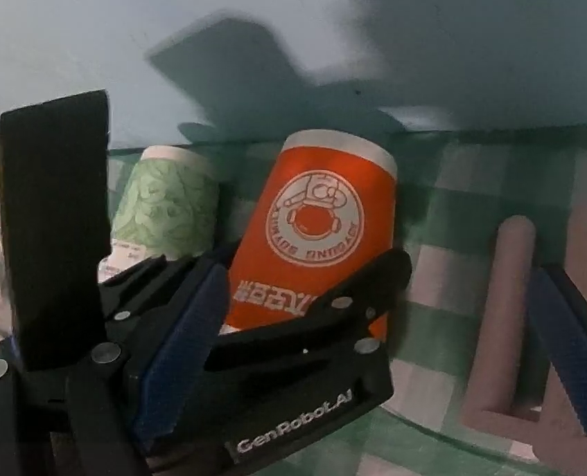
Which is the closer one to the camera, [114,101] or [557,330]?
[557,330]

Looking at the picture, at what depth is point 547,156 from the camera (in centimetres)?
18.1

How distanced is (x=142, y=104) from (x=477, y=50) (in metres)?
0.240

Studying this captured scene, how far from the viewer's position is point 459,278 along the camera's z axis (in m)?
0.201

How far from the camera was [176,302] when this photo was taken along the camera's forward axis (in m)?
0.099

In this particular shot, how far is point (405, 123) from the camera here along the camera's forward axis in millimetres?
225

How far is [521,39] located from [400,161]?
0.111m

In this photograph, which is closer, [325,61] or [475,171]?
[325,61]

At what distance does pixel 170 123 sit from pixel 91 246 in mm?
257

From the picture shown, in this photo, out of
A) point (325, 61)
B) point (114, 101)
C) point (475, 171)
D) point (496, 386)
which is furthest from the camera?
point (114, 101)

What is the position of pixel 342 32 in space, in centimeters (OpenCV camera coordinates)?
(1.8, -8.1, 15.6)

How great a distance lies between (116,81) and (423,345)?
249 millimetres

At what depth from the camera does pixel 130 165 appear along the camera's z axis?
0.407m

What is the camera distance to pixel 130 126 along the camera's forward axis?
35.0 cm

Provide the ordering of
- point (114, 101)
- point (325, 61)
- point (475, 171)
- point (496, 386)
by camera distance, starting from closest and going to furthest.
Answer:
point (496, 386) → point (325, 61) → point (475, 171) → point (114, 101)

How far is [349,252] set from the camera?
17.6cm

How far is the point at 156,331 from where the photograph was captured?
8.9 centimetres

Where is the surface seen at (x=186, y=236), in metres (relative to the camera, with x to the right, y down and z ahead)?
(-0.068, 0.001, 0.264)

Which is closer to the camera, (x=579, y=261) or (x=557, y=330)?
(x=557, y=330)

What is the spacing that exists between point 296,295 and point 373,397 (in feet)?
0.184

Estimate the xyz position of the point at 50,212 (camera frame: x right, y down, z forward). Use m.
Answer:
(-0.052, -0.003, 0.080)

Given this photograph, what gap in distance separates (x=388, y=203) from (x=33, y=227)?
156 mm

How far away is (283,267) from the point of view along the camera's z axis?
6.78 inches
